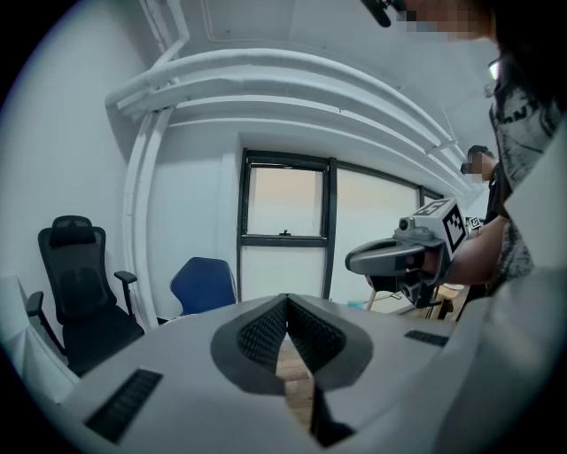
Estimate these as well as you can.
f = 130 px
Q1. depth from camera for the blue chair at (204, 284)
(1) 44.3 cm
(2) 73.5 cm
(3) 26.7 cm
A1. (2) 73.5 cm

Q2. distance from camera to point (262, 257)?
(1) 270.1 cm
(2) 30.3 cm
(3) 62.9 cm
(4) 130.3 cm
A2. (4) 130.3 cm

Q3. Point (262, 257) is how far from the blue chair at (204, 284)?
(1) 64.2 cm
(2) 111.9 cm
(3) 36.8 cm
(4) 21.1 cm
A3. (1) 64.2 cm

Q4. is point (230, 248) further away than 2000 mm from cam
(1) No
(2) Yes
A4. (1) No

